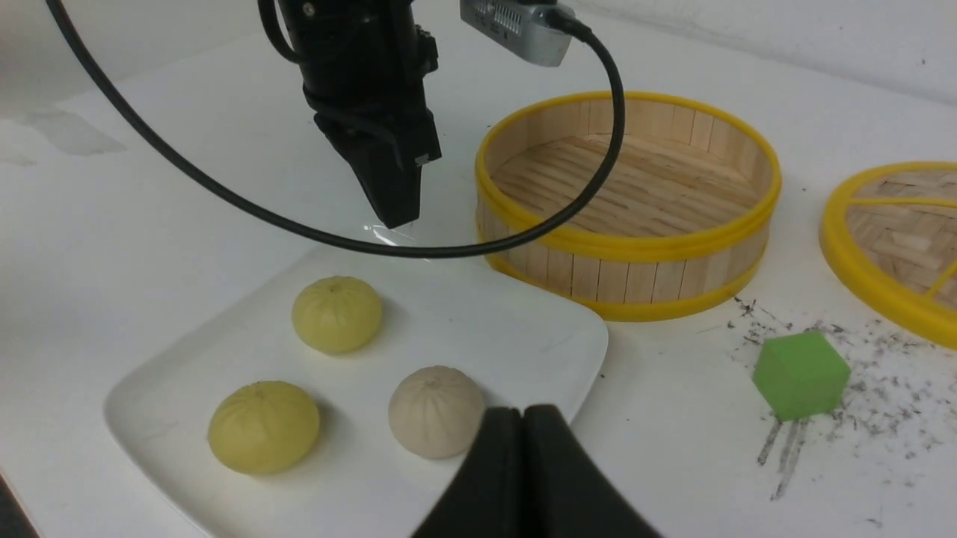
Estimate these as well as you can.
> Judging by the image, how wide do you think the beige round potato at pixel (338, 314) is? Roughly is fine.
5 cm
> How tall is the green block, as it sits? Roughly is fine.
3 cm
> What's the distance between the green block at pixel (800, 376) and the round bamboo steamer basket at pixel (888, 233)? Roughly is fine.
18 cm
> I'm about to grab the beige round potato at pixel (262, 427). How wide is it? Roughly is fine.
6 cm
